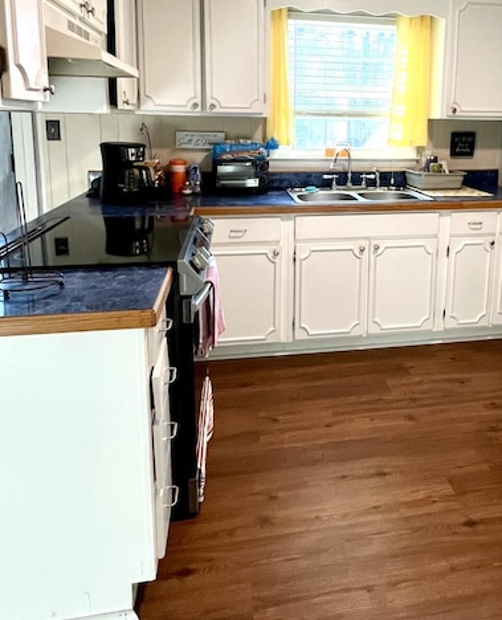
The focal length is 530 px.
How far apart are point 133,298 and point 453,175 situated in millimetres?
2626

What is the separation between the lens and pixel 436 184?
330cm

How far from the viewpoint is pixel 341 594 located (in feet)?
5.40

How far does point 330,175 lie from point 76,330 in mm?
2484

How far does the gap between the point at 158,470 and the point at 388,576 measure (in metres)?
0.76

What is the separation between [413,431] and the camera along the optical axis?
2.39 m

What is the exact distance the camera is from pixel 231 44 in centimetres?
296

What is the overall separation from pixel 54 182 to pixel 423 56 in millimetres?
2382

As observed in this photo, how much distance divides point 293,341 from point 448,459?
119 centimetres

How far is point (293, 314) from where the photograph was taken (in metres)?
3.09

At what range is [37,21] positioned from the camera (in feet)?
4.79

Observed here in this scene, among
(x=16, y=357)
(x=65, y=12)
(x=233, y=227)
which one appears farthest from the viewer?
(x=233, y=227)

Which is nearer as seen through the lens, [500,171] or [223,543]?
[223,543]

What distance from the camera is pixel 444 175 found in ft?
10.8

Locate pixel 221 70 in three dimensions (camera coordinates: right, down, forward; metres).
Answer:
(-0.17, -1.39, 2.99)

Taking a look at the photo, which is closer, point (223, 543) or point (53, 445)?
point (53, 445)

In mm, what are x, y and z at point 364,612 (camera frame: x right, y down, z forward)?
(327, 828, 1585)

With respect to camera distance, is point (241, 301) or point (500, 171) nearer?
point (241, 301)

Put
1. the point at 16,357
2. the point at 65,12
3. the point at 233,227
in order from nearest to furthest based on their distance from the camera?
the point at 16,357
the point at 65,12
the point at 233,227

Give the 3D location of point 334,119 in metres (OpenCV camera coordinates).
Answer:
(0.56, -1.28, 3.43)

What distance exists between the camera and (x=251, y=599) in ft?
5.44

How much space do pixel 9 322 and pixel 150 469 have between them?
50cm

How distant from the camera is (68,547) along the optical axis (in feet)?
5.02
